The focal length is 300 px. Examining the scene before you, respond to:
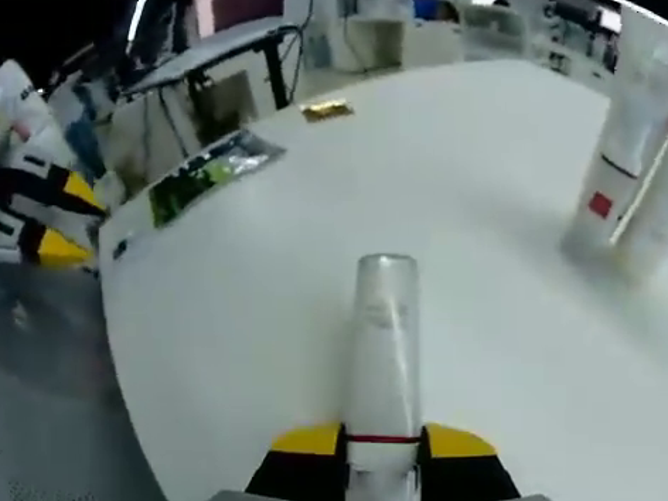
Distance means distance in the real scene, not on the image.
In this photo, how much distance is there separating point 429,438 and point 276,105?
793mm

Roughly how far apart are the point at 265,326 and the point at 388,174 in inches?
6.57

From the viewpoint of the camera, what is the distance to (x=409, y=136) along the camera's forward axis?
0.308 meters

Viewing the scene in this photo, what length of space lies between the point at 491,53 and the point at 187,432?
2029 millimetres

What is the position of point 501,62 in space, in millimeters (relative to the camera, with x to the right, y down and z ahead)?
(447, -571, 647)

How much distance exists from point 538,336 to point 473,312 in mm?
42

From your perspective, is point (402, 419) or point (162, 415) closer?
point (402, 419)

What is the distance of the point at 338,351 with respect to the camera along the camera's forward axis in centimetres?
15.4

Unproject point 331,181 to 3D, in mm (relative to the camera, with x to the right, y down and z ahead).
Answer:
(-3, -61, 263)

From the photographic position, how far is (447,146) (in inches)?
11.26

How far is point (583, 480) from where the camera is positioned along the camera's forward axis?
0.074 metres

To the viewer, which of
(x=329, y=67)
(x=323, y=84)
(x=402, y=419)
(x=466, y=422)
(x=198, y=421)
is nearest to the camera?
(x=402, y=419)

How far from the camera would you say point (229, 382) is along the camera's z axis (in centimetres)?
15.0

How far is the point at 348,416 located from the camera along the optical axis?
0.095m

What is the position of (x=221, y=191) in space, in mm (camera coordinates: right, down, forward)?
(-116, -61, 288)

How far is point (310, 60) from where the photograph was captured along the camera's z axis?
10.404 ft

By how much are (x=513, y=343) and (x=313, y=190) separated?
0.196 m

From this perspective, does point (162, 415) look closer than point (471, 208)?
Yes

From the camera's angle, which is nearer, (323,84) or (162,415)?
(162,415)

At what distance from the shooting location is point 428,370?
137 mm

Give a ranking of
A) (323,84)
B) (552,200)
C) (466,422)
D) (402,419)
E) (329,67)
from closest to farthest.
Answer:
(402,419)
(466,422)
(552,200)
(323,84)
(329,67)

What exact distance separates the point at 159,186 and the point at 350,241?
0.279m

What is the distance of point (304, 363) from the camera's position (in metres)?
0.152
